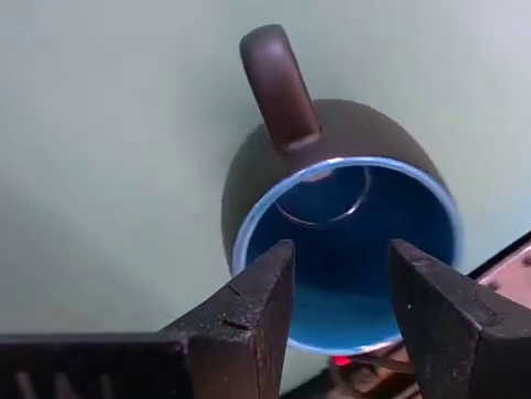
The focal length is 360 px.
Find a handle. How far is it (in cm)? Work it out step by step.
Location: (269, 61)
Edges: (257, 29), (300, 147)
Apparent span = sqrt((300 - 257)**2 + (147 - 29)**2) = 126 px
Actual span ~ 4.1 cm
Depth = focal length * actual span / apparent span = 360 * 4.1 / 126 = 11.7 cm
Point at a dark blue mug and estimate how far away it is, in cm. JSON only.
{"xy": [335, 186], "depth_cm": 23.2}
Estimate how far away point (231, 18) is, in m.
0.192
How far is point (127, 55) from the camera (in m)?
0.192
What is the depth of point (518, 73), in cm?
22.4
